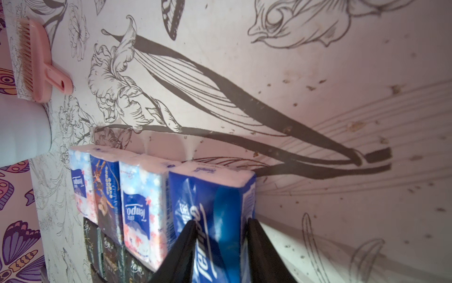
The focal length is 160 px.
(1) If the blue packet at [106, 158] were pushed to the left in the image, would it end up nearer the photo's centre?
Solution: no
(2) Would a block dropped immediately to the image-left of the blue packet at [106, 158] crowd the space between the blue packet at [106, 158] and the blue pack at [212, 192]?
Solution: no
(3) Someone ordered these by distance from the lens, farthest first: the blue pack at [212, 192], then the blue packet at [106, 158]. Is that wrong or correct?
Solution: wrong
